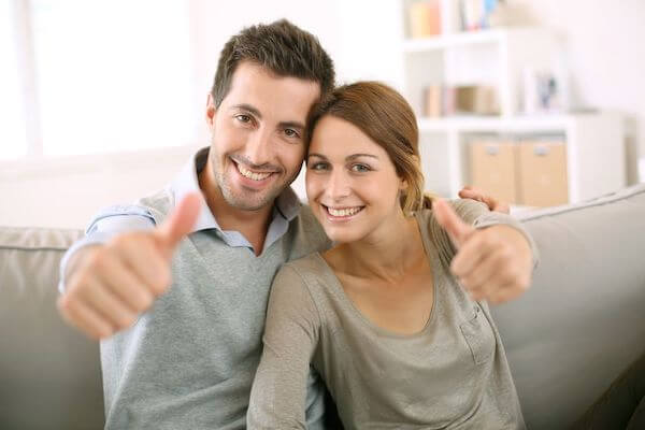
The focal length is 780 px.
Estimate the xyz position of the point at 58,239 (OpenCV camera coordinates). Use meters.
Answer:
(-0.55, 0.05, 1.62)

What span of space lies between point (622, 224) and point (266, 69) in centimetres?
87

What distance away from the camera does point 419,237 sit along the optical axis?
5.17ft

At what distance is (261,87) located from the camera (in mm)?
1507

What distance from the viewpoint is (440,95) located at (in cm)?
492

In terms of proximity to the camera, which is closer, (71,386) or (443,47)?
(71,386)

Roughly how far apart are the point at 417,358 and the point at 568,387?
1.48 ft

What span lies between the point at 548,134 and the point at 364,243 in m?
3.23

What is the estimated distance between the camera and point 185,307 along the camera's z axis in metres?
1.37

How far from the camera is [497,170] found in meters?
4.50

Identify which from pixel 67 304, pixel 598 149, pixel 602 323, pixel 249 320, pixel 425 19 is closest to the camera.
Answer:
pixel 67 304

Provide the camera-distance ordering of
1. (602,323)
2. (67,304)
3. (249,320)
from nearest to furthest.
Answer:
(67,304) → (249,320) → (602,323)

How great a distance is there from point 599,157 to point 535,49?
2.44 ft

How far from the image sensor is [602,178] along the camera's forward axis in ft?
13.4

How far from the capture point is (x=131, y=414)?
1.40 m

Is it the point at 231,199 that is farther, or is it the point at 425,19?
the point at 425,19

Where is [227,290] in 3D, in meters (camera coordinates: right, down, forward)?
(-0.17, 0.14, 1.40)

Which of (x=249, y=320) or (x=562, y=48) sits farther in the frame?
(x=562, y=48)

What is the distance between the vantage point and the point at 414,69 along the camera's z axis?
16.6ft

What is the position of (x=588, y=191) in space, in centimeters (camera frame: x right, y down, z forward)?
(138, -12, 406)

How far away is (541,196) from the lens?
167 inches

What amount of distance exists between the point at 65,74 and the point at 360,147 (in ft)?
11.7

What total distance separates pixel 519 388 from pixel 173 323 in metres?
0.74
